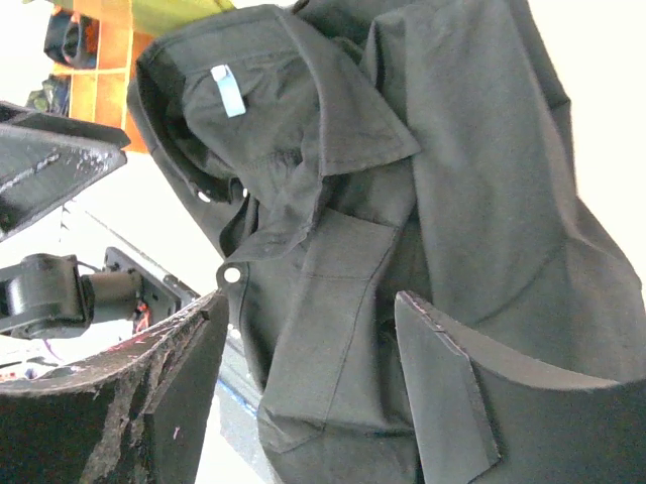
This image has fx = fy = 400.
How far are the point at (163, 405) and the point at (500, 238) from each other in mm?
151mm

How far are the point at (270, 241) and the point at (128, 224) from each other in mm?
382mm

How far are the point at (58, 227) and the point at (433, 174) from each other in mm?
742mm

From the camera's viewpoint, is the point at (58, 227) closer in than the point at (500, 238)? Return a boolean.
false

